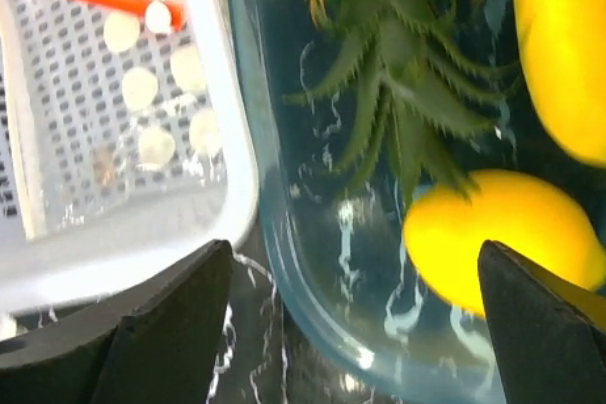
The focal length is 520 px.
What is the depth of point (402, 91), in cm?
21.5
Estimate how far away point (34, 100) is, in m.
0.360
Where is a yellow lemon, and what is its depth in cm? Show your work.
Position in the image: (518, 211)
Endpoints: (412, 259), (586, 218)
Apparent size = sqrt((586 - 412)**2 + (259 - 218)**2) = 179 px
True size ~ 7.8 cm
Depth = focal length * true size / apparent size = 520 * 7.8 / 179 = 22.7 cm
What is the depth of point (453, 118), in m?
0.212
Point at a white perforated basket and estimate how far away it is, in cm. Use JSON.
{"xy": [26, 62], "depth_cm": 36.2}
